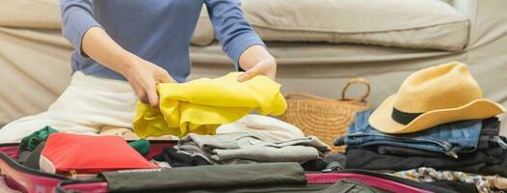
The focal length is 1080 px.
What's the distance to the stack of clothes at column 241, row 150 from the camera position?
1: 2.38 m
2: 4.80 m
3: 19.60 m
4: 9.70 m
1

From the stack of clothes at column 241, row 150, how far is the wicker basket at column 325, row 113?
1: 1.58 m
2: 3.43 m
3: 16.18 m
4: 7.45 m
1

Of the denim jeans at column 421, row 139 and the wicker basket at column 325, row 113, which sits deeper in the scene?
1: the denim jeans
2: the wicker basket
2

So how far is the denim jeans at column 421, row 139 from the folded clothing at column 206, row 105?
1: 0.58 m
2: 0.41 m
1

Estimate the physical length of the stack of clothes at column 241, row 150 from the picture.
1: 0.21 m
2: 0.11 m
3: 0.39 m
3

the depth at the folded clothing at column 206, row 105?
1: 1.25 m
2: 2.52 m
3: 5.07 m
2

